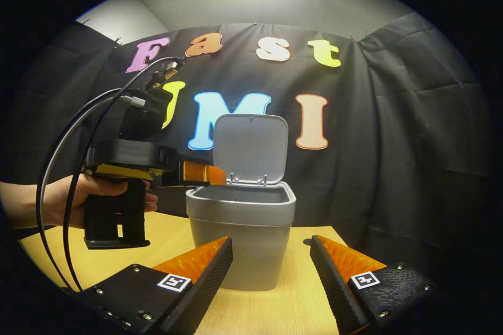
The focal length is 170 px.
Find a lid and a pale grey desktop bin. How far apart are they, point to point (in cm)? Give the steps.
Lid: pixel (249, 135), depth ≈ 42.7 cm
Pale grey desktop bin: pixel (242, 209), depth ≈ 25.6 cm
Gap across the image ≈ 17.0 cm
Depth gap = 42.7 - 25.6 = 17.1 cm
Straight-line distance = sqrt(gap across the image^2 + depth gap^2) = sqrt(17.0^2 + 17.1^2) = 24.1 cm
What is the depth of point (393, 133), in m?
0.65
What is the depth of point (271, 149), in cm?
44.6
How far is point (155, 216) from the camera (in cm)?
61.0
